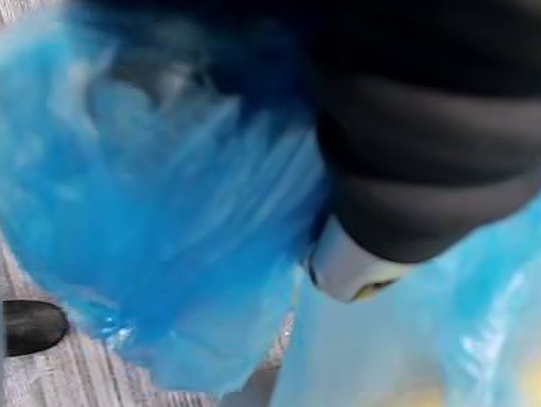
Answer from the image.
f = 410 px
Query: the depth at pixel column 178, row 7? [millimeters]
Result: 68 millimeters
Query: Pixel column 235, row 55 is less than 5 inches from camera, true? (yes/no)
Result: yes
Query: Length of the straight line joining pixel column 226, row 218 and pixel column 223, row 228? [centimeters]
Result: 0.2 centimeters
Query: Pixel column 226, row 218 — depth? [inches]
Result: 3.1 inches
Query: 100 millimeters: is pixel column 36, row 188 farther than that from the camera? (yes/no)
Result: no
